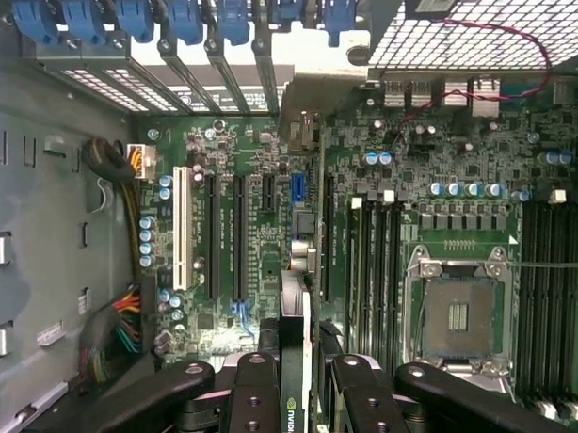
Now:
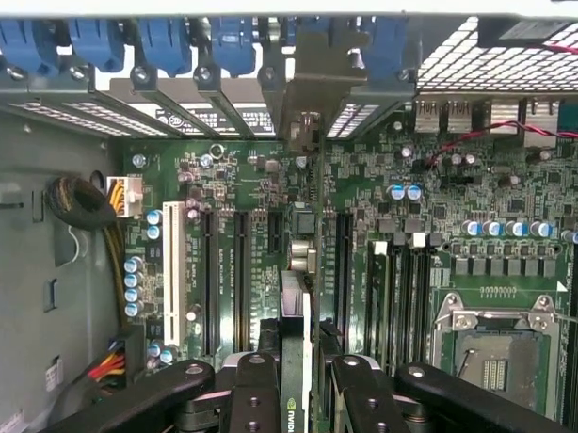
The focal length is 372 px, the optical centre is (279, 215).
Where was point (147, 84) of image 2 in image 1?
[169, 52]
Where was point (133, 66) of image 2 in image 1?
[159, 38]
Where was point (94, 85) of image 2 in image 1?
[130, 53]
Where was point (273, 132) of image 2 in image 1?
[267, 109]
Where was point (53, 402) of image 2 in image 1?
[83, 324]
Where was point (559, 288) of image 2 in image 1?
[511, 241]
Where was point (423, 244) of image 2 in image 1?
[392, 200]
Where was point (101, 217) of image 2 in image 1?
[124, 173]
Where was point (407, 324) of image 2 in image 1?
[381, 272]
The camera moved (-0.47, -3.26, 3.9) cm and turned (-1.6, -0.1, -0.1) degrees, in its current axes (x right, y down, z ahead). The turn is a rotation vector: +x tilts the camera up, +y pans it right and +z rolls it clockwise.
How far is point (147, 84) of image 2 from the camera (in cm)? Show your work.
Match in image 1: (169, 52)
Lens distortion: small
Corrected for the turn = (169, 52) rotated by (1.6, 0.1, 0.1) degrees = (169, 39)
Parallax in y = 39 − 84 = -45 px
Pixels from centre = 39 − 215 = -176 px
Depth = (focal length × move down − pixels from centre × move ahead) ÷ parallax = (372 × (-3.26) − (-176) × 3.9) ÷ (-45) = (-1212.72 − (-686.4)) ÷ (-45) = -526.32 ÷ (-45) = 11.7 cm
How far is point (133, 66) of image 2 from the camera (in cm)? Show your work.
Match in image 1: (159, 38)
Lens distortion: small
Corrected for the turn = (159, 38) rotated by (1.6, 0.1, 0.1) degrees = (158, 25)
Parallax in y = 25 − 66 = -41 px
Pixels from centre = 25 − 215 = -190 px
Depth = (focal length × move down − pixels from centre × move ahead) ÷ parallax = (372 × (-3.26) − (-190) × 3.9) ÷ (-41) = (-1212.72 − (-741)) ÷ (-41) = -471.72 ÷ (-41) = 11.5 cm
